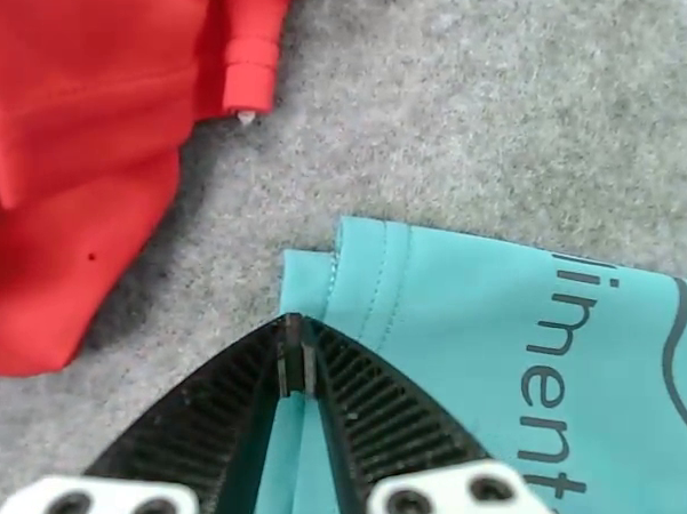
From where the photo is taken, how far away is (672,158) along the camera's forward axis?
6.24 inches

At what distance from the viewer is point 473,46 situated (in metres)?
0.159

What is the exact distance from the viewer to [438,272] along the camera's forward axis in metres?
0.142

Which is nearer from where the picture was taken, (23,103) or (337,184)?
(23,103)

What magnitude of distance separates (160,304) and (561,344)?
11.6cm

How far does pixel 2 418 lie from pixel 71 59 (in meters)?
0.106

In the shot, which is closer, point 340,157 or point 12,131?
point 12,131

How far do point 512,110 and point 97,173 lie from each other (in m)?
0.117

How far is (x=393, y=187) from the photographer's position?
0.511 feet

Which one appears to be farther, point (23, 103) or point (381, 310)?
point (381, 310)

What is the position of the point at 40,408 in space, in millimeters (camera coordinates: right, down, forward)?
(-86, 43, 145)

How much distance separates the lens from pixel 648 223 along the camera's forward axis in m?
0.158

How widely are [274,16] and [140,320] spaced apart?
0.304 feet

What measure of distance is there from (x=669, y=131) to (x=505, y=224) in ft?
0.188

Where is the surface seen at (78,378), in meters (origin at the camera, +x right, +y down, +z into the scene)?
(-0.075, 0.035, 0.147)

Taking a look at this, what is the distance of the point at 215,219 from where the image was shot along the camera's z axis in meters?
0.152

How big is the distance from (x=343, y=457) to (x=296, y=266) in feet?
0.225

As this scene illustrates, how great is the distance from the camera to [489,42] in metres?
0.157

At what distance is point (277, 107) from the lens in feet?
0.507

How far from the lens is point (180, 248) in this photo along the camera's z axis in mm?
151

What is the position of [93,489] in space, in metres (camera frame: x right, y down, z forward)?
(-0.035, 0.033, 0.073)
